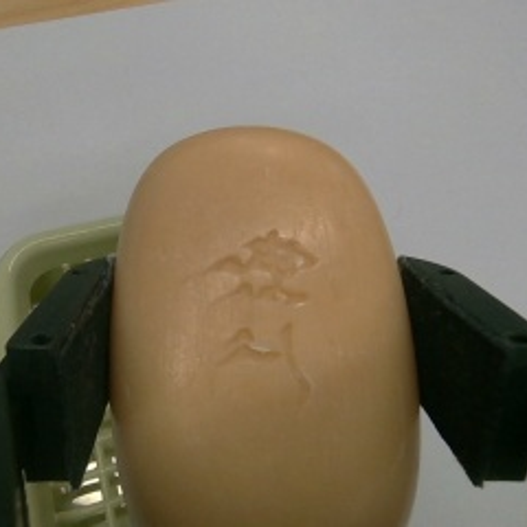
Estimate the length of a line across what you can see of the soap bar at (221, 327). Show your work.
Physical span: about 5.2 cm
Edges: (113, 327), (407, 327)
Span in pixels = 407 - 113 = 294 px
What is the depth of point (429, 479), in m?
0.168
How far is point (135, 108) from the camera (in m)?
0.253
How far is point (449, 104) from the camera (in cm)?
26.3
